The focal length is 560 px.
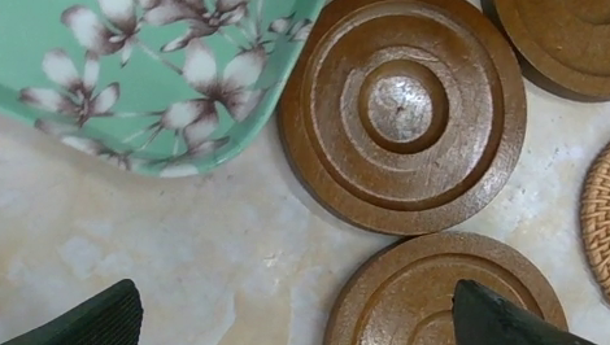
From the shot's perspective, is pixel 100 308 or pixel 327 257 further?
pixel 327 257

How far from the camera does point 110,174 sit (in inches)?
9.15

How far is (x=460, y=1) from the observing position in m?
0.251

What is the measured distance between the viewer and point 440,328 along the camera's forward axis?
240 millimetres

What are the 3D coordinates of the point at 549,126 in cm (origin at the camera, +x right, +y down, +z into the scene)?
(11.3, -2.1, 26.3)

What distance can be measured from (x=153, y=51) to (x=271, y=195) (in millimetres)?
77

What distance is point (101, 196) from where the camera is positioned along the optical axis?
0.231 meters

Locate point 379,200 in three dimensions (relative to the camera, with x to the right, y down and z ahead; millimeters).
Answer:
(32, 12, 240)

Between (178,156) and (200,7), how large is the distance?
6.4 cm

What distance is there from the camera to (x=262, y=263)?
238 millimetres

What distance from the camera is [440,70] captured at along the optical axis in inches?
9.83

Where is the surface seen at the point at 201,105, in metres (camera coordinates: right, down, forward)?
(-0.043, -0.028, 0.237)

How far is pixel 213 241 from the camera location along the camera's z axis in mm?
236

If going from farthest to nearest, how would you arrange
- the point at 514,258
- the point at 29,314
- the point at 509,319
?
the point at 514,258, the point at 29,314, the point at 509,319

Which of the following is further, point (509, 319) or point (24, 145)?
point (24, 145)

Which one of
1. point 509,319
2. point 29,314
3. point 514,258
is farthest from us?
point 514,258

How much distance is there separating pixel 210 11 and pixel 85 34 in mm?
52

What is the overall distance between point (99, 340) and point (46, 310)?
0.128 metres

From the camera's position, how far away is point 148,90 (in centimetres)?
23.4

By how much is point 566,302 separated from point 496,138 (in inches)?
3.31

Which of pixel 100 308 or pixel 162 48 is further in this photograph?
pixel 162 48

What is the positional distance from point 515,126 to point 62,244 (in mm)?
200

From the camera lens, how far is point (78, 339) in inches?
4.00
